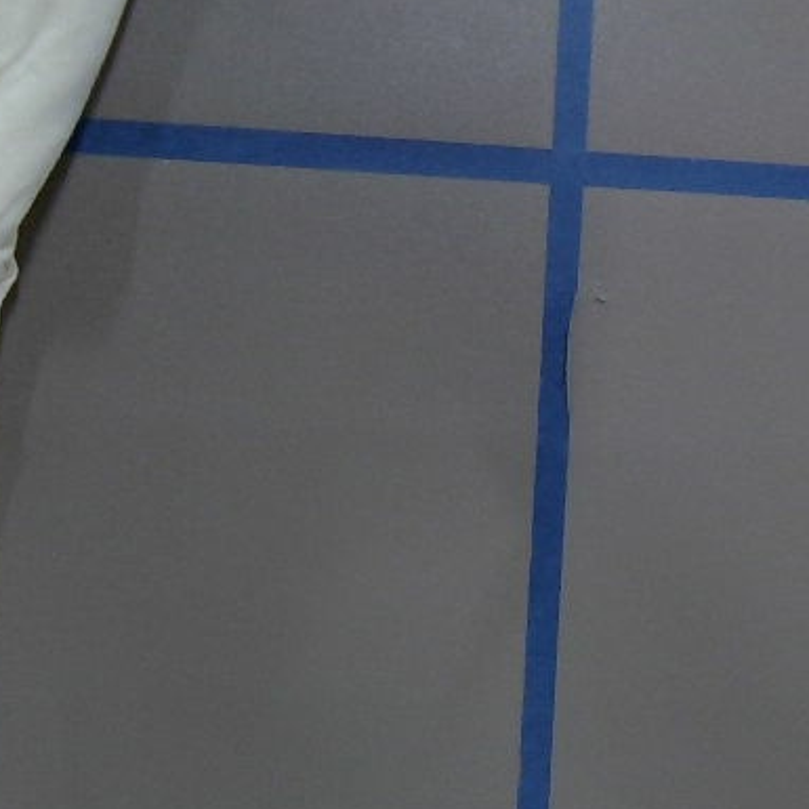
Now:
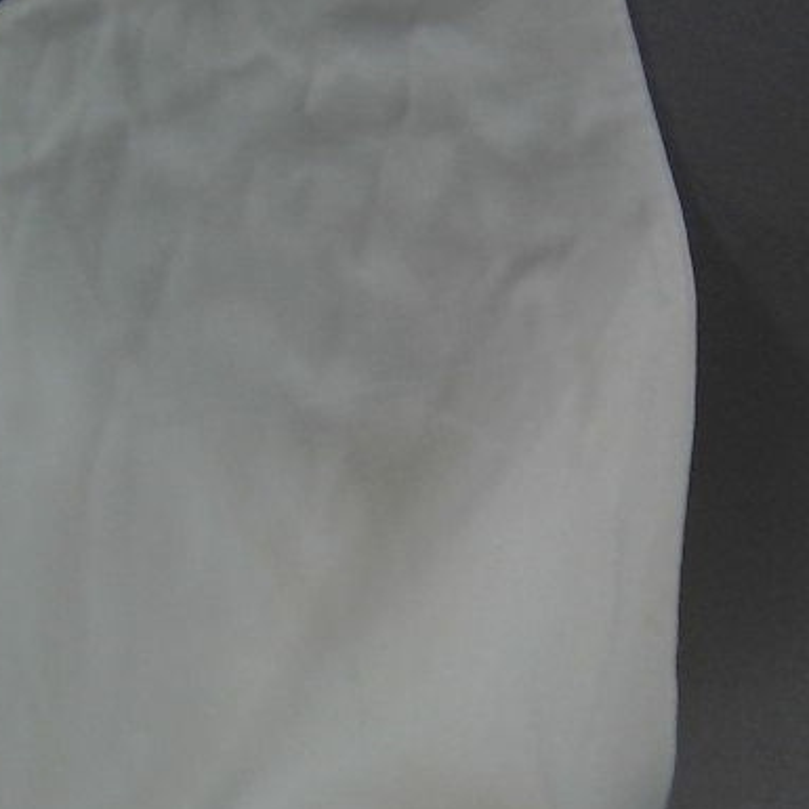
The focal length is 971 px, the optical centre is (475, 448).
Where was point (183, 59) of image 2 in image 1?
out of view
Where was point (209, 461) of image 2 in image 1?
out of view
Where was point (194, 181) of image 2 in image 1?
out of view
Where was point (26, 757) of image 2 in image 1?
out of view
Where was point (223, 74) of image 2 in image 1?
out of view
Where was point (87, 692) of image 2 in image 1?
out of view
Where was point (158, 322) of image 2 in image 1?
out of view
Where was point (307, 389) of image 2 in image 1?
out of view
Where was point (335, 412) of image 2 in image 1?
out of view
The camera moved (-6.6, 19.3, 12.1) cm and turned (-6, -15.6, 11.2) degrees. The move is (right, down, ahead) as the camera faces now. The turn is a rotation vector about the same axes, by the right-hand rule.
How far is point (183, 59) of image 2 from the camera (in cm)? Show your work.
Same point in image 1: out of view, so can't triangulate
Depth ≈ 20.8 cm
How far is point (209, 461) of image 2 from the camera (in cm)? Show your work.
Same point in image 1: out of view, so can't triangulate
Depth ≈ 22.3 cm
